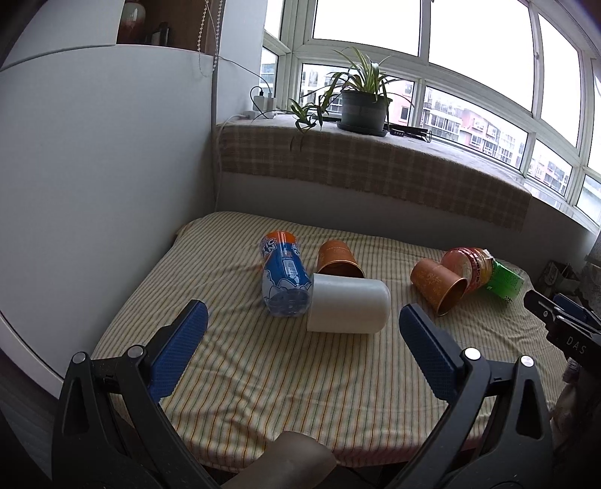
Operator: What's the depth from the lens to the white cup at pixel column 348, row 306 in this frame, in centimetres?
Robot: approximately 24.6 centimetres
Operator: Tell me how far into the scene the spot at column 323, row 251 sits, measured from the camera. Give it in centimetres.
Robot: approximately 34.6 centimetres
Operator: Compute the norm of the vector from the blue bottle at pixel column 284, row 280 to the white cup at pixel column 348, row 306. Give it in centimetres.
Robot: approximately 7.9 centimetres
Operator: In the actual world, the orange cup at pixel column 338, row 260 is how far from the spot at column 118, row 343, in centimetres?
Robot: approximately 32.3 centimetres
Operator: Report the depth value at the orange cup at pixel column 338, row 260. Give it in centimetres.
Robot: approximately 29.9 centimetres
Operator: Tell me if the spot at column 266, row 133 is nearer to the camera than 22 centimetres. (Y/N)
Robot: N
